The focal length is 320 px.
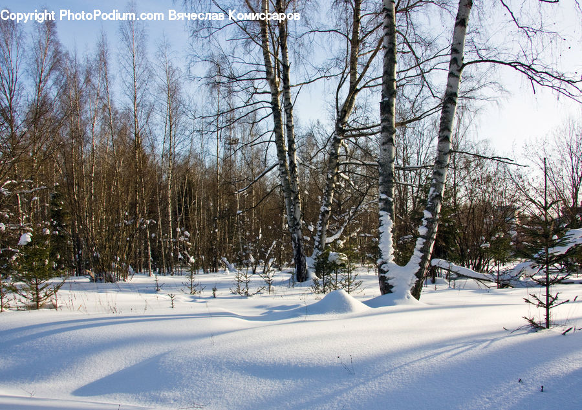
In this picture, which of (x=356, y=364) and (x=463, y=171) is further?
(x=463, y=171)

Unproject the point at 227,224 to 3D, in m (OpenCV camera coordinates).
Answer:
(-3.56, 1.08, 17.83)

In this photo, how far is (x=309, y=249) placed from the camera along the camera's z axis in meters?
19.0

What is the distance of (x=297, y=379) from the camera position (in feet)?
7.52

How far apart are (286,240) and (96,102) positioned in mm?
12435

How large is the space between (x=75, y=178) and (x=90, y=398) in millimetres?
11333

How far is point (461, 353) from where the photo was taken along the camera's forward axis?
2.51m

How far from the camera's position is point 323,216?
28.6 ft

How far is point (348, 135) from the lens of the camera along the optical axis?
7.94 metres

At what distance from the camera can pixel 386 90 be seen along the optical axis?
207 inches

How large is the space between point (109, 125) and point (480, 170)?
15130 millimetres

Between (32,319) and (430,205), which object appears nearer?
(32,319)

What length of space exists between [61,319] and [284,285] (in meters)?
5.64

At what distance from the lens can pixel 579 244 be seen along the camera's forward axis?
18.4 ft

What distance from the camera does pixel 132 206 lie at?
14.1m

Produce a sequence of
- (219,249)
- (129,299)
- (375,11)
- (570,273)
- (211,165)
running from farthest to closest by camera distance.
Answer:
(211,165) → (219,249) → (375,11) → (129,299) → (570,273)

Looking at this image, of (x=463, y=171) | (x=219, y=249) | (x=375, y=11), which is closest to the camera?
(x=375, y=11)

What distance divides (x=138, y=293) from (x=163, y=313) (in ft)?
11.2

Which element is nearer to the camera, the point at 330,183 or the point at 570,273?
the point at 570,273

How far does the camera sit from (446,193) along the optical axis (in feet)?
29.6

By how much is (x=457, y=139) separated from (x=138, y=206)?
13.8 metres

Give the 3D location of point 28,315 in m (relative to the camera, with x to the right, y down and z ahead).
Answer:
(-3.25, 1.38, 3.92)

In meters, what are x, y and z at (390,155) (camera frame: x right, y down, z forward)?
(1.65, -0.82, 5.23)
